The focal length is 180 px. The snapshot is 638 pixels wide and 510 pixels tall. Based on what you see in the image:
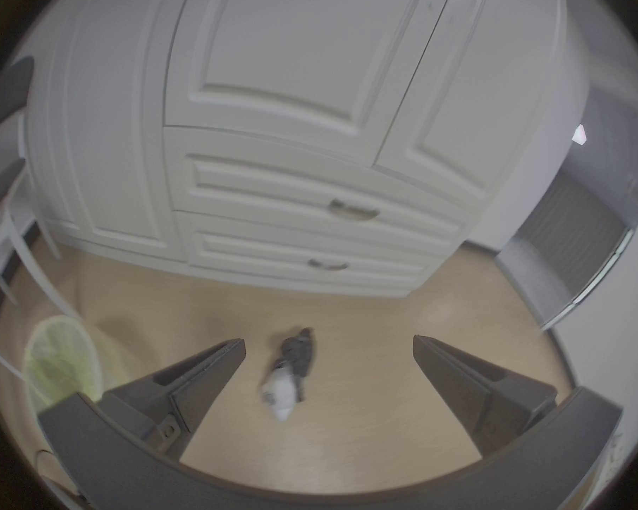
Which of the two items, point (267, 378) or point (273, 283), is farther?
point (273, 283)

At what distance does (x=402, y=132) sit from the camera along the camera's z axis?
10.82 inches

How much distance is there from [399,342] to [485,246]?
163.3 centimetres

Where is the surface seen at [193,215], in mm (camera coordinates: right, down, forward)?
(-281, -87, 356)

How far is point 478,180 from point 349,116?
359mm

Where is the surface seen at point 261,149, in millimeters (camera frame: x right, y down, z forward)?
(-100, -180, 280)

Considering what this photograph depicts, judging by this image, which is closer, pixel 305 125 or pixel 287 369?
pixel 305 125

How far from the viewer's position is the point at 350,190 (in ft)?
1.151

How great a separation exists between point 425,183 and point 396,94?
0.196 metres

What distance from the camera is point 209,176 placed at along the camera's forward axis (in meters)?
0.301

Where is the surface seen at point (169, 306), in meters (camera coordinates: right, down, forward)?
(-0.434, 0.152, 0.434)

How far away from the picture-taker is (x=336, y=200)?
365 millimetres

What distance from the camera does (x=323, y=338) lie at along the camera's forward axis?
51.6cm

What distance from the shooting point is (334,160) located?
12.07 inches

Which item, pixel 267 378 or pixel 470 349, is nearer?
pixel 267 378

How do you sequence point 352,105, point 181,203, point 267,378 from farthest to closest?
1. point 267,378
2. point 181,203
3. point 352,105

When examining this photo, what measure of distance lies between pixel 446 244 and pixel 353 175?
0.385m

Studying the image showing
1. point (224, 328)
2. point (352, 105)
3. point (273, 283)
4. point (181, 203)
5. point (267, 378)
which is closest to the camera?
point (352, 105)

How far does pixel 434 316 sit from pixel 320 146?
2.593 ft

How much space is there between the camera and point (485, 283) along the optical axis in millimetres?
1060

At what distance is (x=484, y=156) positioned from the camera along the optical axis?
297 mm

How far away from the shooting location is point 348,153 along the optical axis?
30.1cm

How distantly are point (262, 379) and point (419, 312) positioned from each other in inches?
25.12
